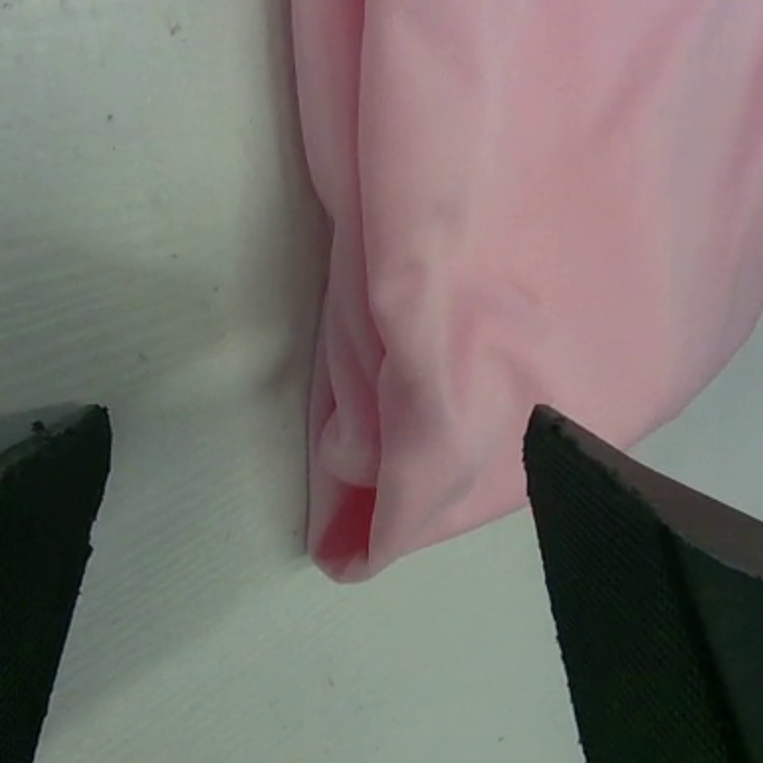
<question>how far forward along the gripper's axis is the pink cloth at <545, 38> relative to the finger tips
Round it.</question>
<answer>Roughly 9 centimetres.</answer>
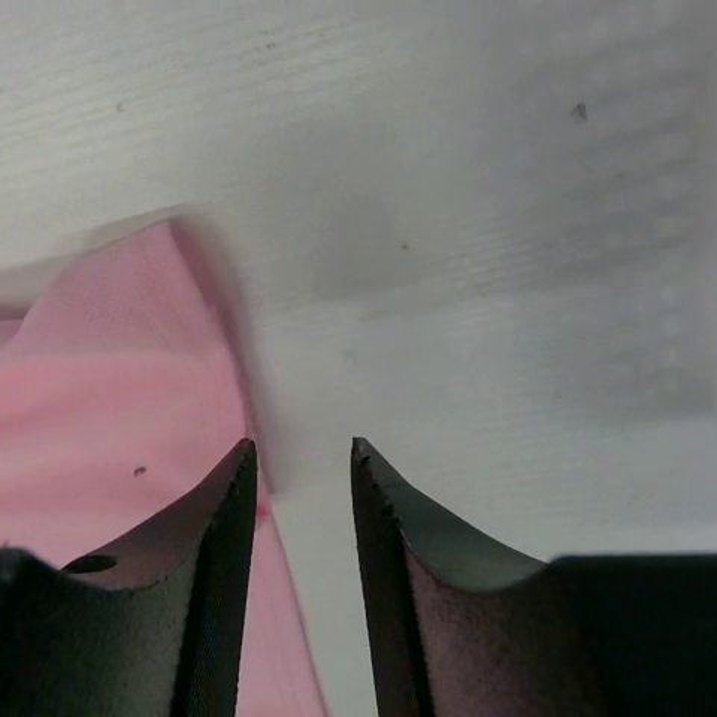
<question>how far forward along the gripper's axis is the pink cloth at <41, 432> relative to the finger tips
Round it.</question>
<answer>Roughly 4 centimetres.</answer>
